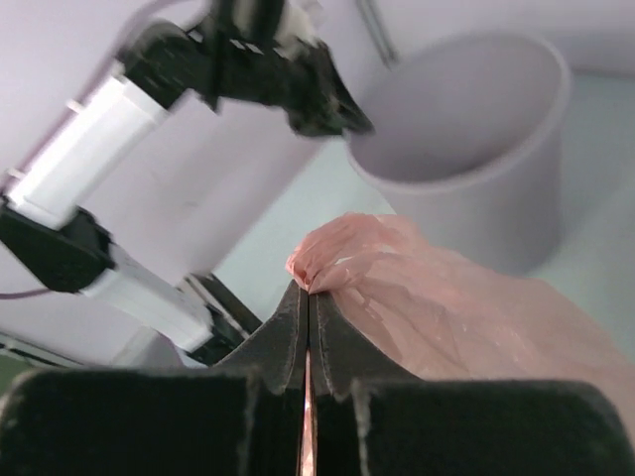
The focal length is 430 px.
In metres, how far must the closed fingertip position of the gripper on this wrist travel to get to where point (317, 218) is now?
0.734

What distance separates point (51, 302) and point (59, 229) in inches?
18.03

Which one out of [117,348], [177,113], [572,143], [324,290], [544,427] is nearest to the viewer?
[544,427]

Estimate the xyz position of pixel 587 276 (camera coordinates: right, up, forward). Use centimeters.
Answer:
(35.8, -5.1, 56.6)

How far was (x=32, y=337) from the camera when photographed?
817 mm

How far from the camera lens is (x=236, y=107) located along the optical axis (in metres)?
0.893

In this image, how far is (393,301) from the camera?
15.6 centimetres

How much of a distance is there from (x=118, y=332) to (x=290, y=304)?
0.934m

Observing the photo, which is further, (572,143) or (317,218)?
(317,218)

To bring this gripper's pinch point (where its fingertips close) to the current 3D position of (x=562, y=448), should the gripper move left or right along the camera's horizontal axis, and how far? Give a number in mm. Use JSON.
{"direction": "right", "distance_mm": 20}

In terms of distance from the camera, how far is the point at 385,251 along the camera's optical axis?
0.157 m

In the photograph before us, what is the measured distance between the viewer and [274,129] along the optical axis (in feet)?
3.177

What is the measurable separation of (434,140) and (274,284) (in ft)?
1.349

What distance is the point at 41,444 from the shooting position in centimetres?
2.9

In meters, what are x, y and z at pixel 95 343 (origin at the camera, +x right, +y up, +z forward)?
(-0.473, -0.225, 0.901)

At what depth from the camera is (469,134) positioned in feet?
1.968

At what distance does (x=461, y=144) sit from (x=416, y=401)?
630 mm

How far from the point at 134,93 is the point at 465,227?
0.368 metres

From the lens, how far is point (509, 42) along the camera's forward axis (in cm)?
49.6

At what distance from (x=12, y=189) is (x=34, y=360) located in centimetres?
56.3

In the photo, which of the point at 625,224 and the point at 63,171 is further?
the point at 625,224

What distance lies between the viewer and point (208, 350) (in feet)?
2.136

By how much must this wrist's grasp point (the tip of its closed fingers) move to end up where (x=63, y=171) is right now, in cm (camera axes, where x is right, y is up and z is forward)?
(-24.7, 8.3, 26.6)

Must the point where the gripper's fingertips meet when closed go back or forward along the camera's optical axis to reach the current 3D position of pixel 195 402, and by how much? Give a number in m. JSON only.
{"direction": "back", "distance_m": 0.118}

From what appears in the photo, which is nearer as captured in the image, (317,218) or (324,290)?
(324,290)

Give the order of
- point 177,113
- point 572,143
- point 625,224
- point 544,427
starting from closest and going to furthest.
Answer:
point 544,427
point 625,224
point 572,143
point 177,113

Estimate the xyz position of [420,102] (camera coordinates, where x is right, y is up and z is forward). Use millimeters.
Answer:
(140, 185, 584)
